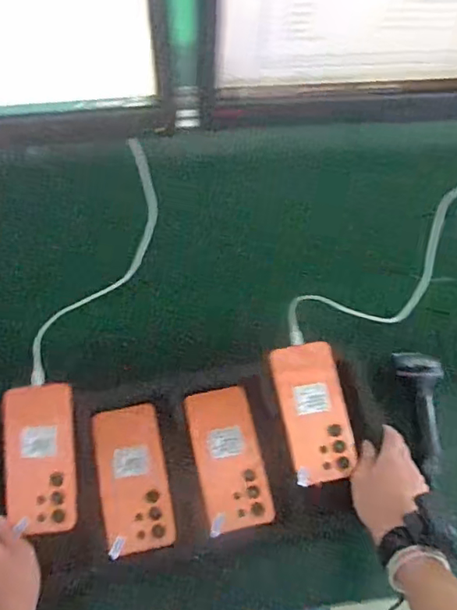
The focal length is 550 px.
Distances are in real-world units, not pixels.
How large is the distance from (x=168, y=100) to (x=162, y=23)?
0.198 feet

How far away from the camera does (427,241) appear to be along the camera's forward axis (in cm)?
65.3

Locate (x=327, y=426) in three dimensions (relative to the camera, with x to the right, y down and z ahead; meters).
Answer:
(0.122, 0.151, 0.668)

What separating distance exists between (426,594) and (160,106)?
0.47m

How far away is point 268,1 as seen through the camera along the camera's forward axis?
0.35m

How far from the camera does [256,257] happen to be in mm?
690

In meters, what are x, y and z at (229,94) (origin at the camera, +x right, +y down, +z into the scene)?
(0.001, -0.152, 0.410)

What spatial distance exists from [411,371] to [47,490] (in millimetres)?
488

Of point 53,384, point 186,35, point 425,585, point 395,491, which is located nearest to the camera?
point 186,35

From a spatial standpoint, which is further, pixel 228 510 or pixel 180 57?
pixel 228 510

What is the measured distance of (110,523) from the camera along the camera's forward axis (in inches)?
24.09

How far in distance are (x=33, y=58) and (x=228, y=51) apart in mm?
302

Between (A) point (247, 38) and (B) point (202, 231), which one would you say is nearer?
(A) point (247, 38)

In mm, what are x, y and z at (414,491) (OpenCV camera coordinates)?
(203, 205, 589)

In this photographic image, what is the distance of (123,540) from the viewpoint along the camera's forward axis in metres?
0.61

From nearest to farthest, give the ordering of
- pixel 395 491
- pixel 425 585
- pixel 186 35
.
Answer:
pixel 186 35, pixel 425 585, pixel 395 491

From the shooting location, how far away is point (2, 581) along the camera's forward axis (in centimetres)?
53.7

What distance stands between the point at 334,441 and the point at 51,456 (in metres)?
0.34

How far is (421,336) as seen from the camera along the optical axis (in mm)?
854

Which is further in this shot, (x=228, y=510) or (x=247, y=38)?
(x=228, y=510)

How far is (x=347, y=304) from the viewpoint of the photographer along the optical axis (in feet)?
2.23

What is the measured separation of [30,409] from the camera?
25.45 inches
